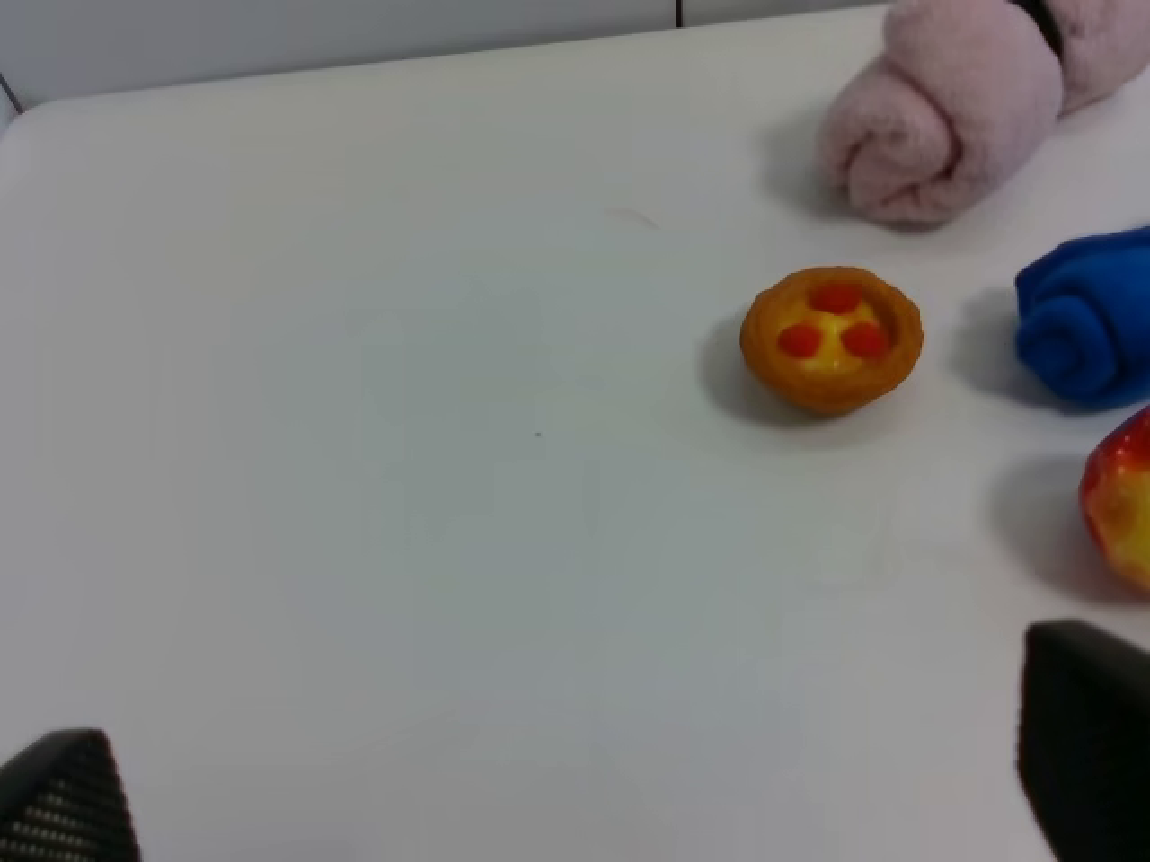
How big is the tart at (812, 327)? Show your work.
Actual size ~ 7.2 cm
Edge pixels: (760, 293), (899, 383)
Size in the image = sqrt((899 - 760)**2 + (383 - 293)**2) = 166 px
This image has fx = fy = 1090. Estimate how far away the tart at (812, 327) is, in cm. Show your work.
Depth = focal length * actual size / size in the image = 1090 * 7.2 / 166 = 47.3 cm
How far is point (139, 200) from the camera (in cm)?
60.6
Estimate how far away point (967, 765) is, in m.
0.372
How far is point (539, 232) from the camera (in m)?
0.562
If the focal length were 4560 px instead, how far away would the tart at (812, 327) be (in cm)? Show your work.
Depth = focal length * actual size / size in the image = 4560 * 7.2 / 166 = 197.8 cm
